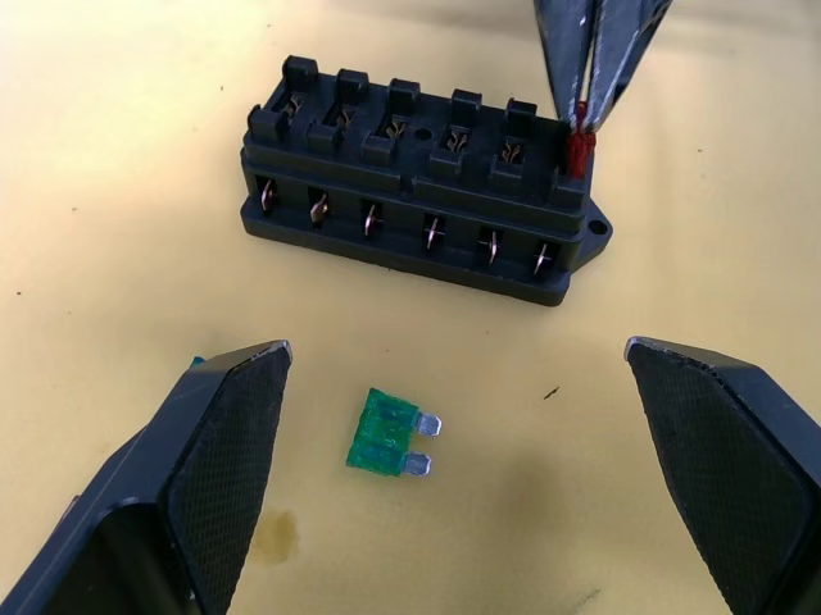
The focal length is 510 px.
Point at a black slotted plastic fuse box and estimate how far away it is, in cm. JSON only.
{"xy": [412, 192], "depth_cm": 13.2}
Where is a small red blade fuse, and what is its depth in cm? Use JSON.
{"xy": [576, 155], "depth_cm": 12.0}
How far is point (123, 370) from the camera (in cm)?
12.6
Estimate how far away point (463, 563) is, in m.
0.10
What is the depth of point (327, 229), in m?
0.14
